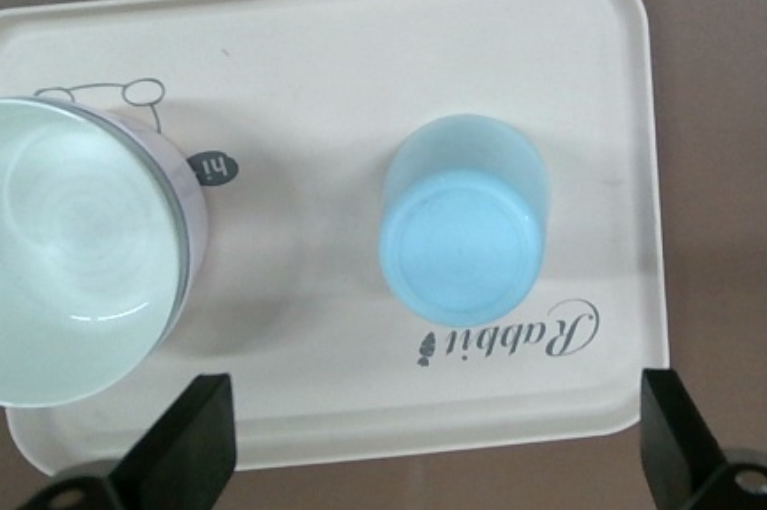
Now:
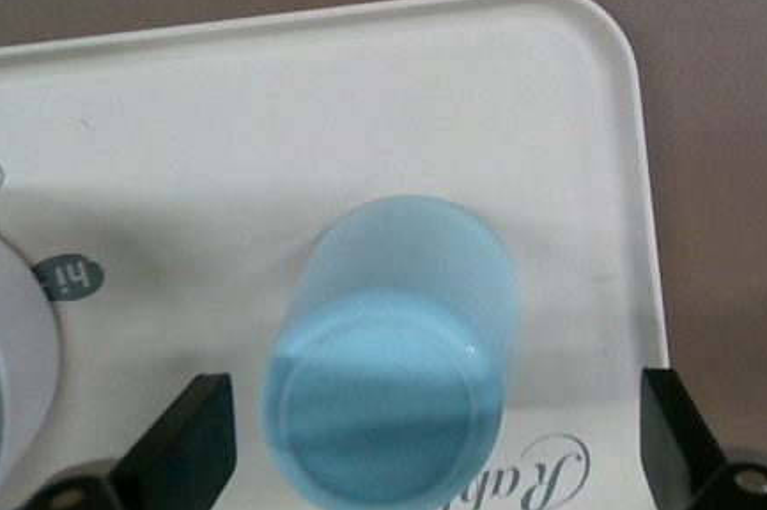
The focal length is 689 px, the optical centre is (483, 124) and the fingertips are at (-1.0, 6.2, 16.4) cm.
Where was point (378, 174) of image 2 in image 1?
[446, 97]
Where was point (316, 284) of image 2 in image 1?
[412, 169]
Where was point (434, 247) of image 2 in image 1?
[493, 147]
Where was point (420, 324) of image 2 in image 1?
[490, 194]
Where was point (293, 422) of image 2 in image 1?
[402, 254]
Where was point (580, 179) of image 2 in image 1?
[600, 106]
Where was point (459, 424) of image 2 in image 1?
[515, 258]
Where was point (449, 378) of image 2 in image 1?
[508, 228]
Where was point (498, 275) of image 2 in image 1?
[537, 173]
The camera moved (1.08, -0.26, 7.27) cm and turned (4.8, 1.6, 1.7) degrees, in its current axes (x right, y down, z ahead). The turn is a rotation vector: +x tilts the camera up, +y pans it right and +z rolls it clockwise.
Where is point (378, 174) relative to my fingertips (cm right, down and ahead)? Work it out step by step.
In image 1: (446, 97)
Lens distortion: small
With the camera's turn undone = (446, 97) rotated by (-4.8, -1.6, -1.7) degrees = (427, 156)
Parallax in x = 427 − 378 = 49 px
Pixels from centre = 427 − 483 = -56 px
Depth = (focal length × move right − pixels from centre × move ahead) ÷ parallax = (689 × 1.08 − (-56) × 7.27) ÷ 49 = (744.12 − (-407.12)) ÷ 49 = 1151.24 ÷ 49 = 23.5 cm
Right of the camera = (x − centre x) × depth ÷ focal length = (378 − 483) × 23.5 ÷ 689 = -3.6 cm
Down from the camera = (y − centre y) × depth ÷ focal length = (174 − 124) × 23.5 ÷ 689 = 1.7 cm
From the fingertips = (right, down, depth) − fingertips = (-3.6, 1.7, 23.5) − (-1.0, 6.2, 16.4) = (-2.6, -4.5, 7.1) cm
Between the fingers? no
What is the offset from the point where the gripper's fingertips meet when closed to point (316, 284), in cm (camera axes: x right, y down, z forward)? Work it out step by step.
In image 1: (412, 169)
Lens distortion: small
With the camera's turn undone = (412, 169) rotated by (-4.8, -1.6, -1.7) degrees = (394, 230)
Parallax in x = 394 − 316 = 78 px
Pixels from centre = 394 − 483 = -89 px
Depth = (focal length × move right − pixels from centre × move ahead) ÷ parallax = (689 × 1.08 − (-89) × 7.27) ÷ 78 = (744.12 − (-647.03)) ÷ 78 = 1391.15 ÷ 78 = 17.8 cm
Right of the camera = (x − centre x) × depth ÷ focal length = (316 − 483) × 17.8 ÷ 689 = -4.3 cm
Down from the camera = (y − centre y) × depth ÷ focal length = (284 − 124) × 17.8 ÷ 689 = 4.1 cm
From the fingertips = (right, down, depth) − fingertips = (-4.3, 4.1, 17.8) − (-1.0, 6.2, 16.4) = (-3.3, -2.1, 1.4) cm
Between the fingers? no
